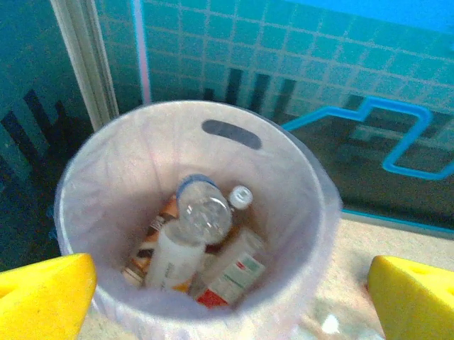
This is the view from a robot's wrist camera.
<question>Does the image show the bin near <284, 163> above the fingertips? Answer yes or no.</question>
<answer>yes</answer>
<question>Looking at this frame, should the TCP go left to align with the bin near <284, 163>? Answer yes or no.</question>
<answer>no</answer>
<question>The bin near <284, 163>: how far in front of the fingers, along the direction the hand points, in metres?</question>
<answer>0.244</answer>
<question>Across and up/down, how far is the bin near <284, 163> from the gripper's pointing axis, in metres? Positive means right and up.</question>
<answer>0.065, -0.077</answer>
